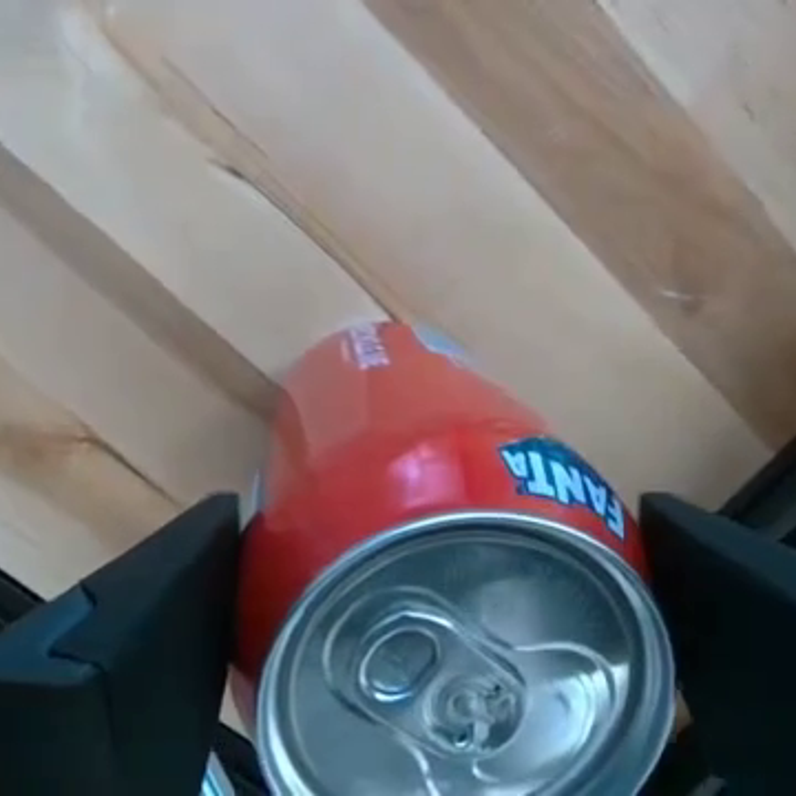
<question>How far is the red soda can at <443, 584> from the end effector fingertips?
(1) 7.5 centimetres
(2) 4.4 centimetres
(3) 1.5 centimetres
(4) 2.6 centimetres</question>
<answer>(4)</answer>
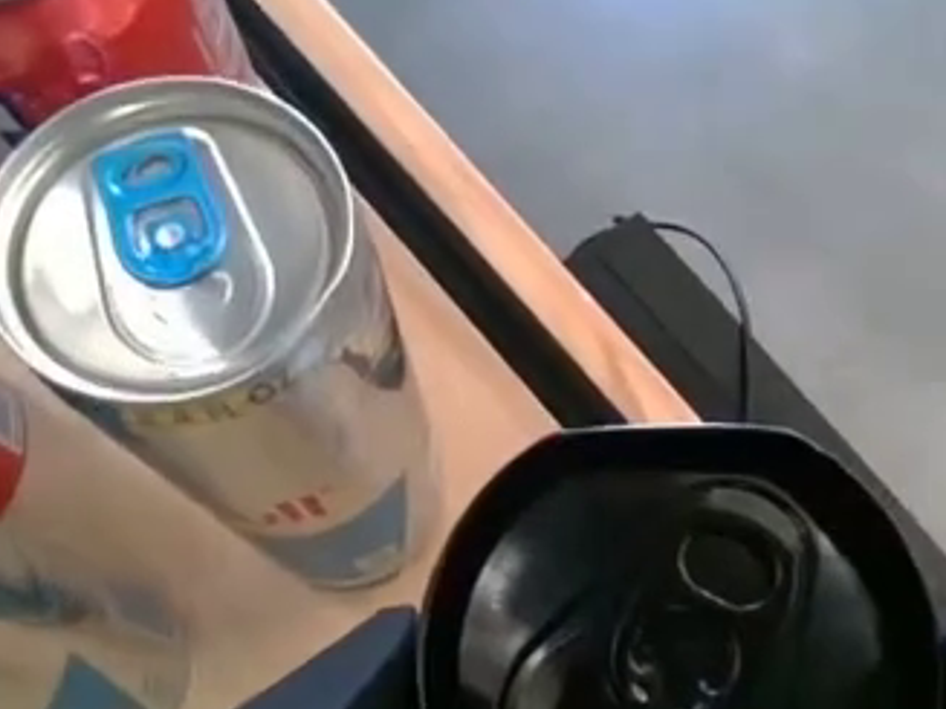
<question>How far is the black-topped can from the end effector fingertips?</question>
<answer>1.5 centimetres</answer>
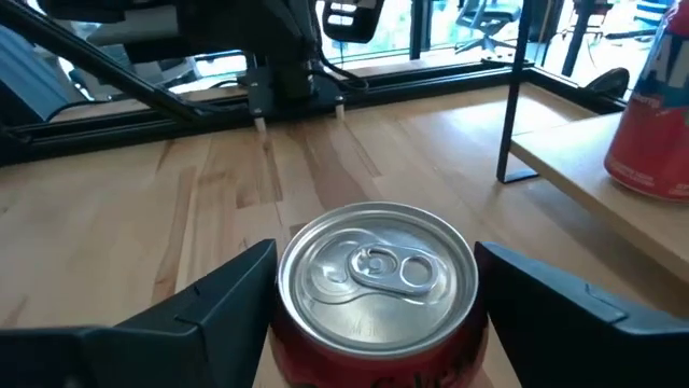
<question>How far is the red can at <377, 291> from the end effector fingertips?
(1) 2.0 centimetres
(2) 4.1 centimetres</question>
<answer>(1)</answer>
